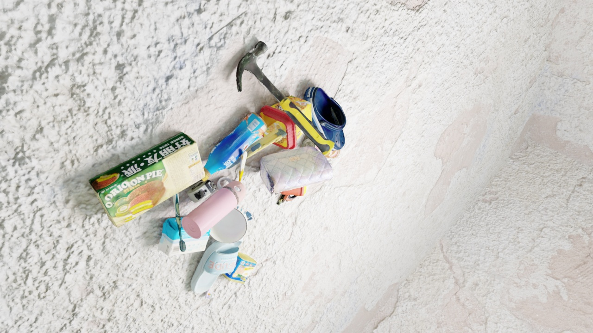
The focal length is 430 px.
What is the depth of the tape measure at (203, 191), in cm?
109.6
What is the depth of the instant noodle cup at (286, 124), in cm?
116.9
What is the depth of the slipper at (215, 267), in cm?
128.7
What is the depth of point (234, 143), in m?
1.066
